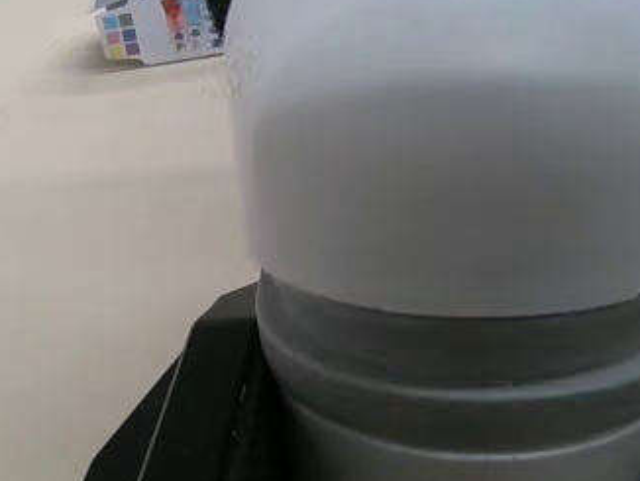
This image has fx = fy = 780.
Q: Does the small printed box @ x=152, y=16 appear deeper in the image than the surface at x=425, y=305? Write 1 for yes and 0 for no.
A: 1
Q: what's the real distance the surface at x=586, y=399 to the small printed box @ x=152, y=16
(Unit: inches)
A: 14.1 in
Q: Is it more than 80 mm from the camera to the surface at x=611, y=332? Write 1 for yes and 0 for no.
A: 0
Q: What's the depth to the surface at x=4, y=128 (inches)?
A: 13.7 in
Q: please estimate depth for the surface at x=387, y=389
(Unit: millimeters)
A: 62 mm
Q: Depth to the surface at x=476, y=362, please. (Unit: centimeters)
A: 6.0 cm
